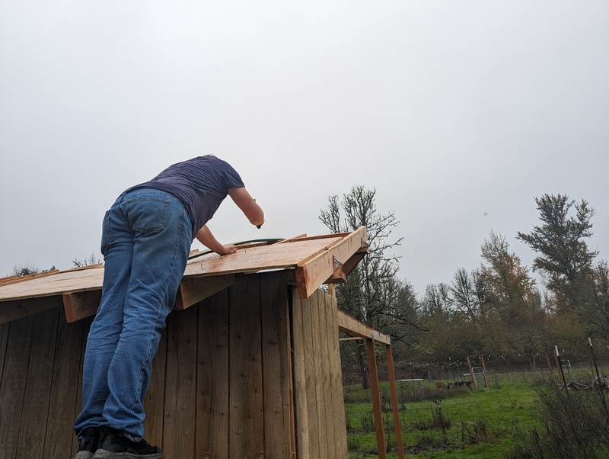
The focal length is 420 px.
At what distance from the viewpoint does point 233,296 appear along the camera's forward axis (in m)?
2.53

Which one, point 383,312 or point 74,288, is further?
point 383,312

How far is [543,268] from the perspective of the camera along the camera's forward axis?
25.6m

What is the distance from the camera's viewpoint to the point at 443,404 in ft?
45.1

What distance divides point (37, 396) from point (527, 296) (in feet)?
95.5

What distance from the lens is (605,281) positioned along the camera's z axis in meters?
20.0

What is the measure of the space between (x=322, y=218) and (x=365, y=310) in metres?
4.53

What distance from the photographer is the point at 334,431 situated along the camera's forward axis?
3.58 meters

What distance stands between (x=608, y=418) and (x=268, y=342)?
5388mm

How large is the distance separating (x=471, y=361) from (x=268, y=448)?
76.8ft

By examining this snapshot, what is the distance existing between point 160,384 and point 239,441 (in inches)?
23.4

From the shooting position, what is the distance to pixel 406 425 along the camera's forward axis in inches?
415

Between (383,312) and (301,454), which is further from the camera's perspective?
(383,312)

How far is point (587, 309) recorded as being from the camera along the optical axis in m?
20.1

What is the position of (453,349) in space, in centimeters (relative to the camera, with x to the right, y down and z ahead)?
(829, 668, 2316)

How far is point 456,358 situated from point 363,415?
1306cm

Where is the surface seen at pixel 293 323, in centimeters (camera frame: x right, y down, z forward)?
(-7, 57, 250)

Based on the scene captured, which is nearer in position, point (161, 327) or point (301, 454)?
point (161, 327)

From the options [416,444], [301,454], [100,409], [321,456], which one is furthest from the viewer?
[416,444]

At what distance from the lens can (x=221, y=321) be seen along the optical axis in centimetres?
250

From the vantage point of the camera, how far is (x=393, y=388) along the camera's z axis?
678cm

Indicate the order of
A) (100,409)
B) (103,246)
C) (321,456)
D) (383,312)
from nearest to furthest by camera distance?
1. (100,409)
2. (103,246)
3. (321,456)
4. (383,312)

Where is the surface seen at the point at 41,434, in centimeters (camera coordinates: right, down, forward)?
(-164, 127, 259)
